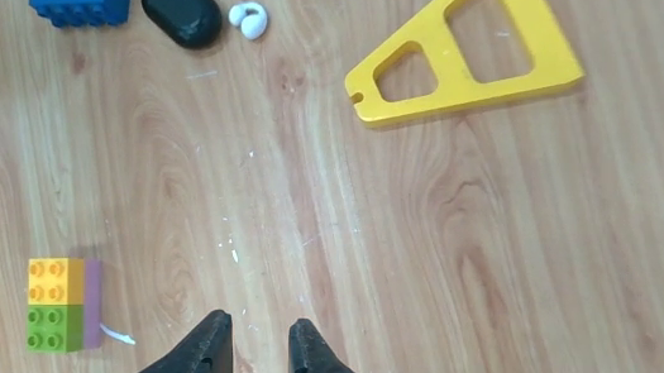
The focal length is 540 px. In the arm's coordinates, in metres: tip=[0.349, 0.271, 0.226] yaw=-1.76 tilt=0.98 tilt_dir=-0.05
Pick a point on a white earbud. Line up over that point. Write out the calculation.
White earbud: at (247, 17)
Spot straight below the gripper: (342, 316)
Gap right in the image ≈ -0.059 m
Gap up in the image ≈ 0.202 m
Image right, in the arm's axes = (cos(yaw), sin(yaw)) = (cos(-1.76), sin(-1.76)) = (-0.188, -0.982)
Image up, in the arm's axes = (-sin(yaw), cos(yaw)) = (0.982, -0.188)
Move = gap right × image right + gap up × image up = -0.059 × (-0.188, -0.982) + 0.202 × (0.982, -0.188) = (0.209, 0.020) m
New position = tip + move = (0.349, 0.271) + (0.209, 0.020) = (0.558, 0.291) m
Length of the move = √(0.209² + 0.020²) = 0.210 m
Lined up to begin with (within 0.02 m)? 0.210 ≥ 0.02, so no
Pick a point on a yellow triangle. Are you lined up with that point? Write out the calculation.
Yellow triangle: at (452, 68)
Spot straight below the gripper: (342, 316)
Gap right in the image ≈ 0.071 m
Gap up in the image ≈ 0.148 m
Image right, in the arm's axes = (cos(yaw), sin(yaw)) = (cos(-1.76), sin(-1.76)) = (-0.188, -0.982)
Image up, in the arm's axes = (-sin(yaw), cos(yaw)) = (0.982, -0.188)
Move = gap right × image right + gap up × image up = 0.071 × (-0.188, -0.982) + 0.148 × (0.982, -0.188) = (0.132, -0.098) m
New position = tip + move = (0.349, 0.271) + (0.132, -0.098) = (0.481, 0.173) m
Length of the move = √(0.132² + (-0.098)²) = 0.164 m
Lined up (within 0.02 m)? 0.164 ≥ 0.02, so no
